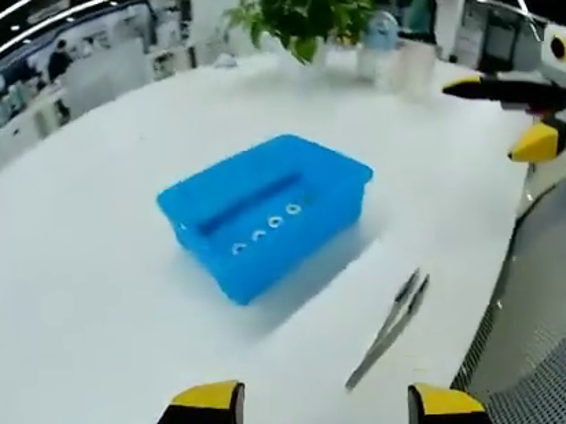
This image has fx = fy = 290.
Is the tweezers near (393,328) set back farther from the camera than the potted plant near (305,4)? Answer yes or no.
no
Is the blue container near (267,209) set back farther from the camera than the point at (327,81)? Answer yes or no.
no
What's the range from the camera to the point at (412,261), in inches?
9.4 inches
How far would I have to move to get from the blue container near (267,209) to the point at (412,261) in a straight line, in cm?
15.4 centimetres
